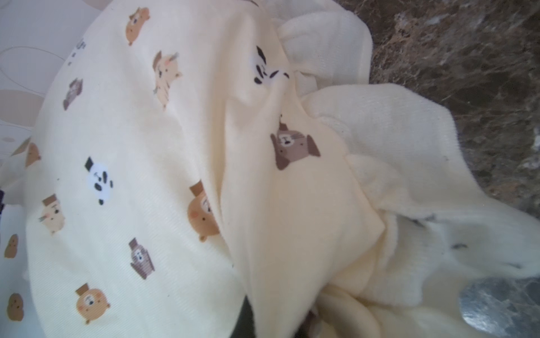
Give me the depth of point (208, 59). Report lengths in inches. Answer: Approx. 4.6 inches.
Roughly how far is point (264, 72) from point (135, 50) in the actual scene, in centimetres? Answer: Approx. 10.8 centimetres.
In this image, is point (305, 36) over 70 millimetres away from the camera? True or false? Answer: True.
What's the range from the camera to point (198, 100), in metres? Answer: Approx. 0.107 metres.
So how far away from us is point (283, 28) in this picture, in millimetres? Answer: Approx. 140 millimetres.
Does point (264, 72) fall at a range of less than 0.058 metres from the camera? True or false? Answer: False.
